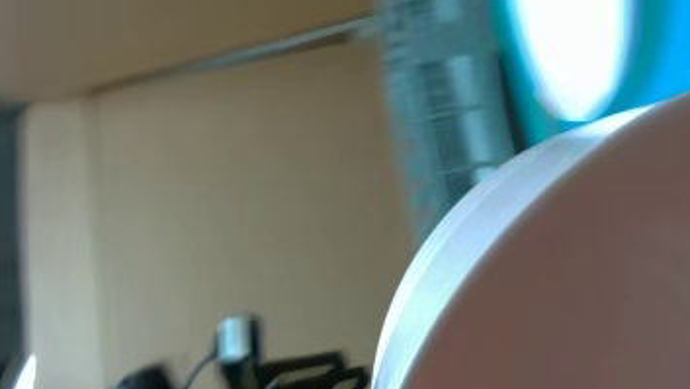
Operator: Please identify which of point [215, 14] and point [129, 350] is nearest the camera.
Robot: point [215, 14]
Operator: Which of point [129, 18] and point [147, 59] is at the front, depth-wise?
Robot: point [129, 18]
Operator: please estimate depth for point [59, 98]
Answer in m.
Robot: about 1.163 meters
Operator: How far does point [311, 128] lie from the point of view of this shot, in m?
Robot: about 1.184 meters
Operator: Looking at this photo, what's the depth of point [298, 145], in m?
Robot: about 1.181 meters
